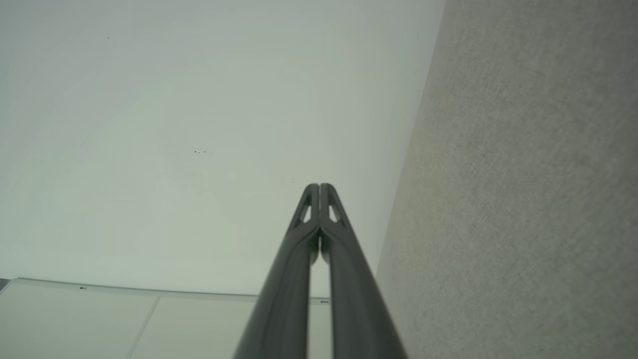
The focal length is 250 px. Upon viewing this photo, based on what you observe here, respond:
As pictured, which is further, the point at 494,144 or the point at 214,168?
the point at 214,168

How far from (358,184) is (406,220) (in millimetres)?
277

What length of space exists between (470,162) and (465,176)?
0.046ft

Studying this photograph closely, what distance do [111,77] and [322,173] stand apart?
0.523 meters

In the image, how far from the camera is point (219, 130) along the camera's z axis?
57.7 cm

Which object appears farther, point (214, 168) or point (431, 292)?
point (214, 168)

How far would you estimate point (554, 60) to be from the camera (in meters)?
0.133

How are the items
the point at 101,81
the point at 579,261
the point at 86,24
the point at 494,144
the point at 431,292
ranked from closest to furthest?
the point at 579,261
the point at 494,144
the point at 431,292
the point at 86,24
the point at 101,81

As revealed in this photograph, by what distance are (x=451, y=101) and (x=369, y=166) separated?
1.250ft

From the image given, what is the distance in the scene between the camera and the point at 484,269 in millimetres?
192

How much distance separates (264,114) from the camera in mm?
561

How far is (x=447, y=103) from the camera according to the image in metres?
0.253

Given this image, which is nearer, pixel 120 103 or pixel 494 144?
pixel 494 144

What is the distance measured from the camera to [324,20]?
1.546 ft

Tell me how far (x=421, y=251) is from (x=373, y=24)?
16.88 inches

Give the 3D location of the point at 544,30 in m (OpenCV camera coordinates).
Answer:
(0.137, -0.089, 0.138)

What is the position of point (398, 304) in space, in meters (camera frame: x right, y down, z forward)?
(0.135, 0.214, 0.402)

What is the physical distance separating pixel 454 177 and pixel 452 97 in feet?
0.265

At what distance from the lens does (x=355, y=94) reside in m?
0.542

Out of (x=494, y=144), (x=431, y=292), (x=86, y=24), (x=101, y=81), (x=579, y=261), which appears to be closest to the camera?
(x=579, y=261)

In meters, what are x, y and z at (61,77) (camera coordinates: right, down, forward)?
(-0.568, -0.222, 0.507)

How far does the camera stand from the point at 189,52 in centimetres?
49.9

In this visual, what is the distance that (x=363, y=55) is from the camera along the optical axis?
502 millimetres
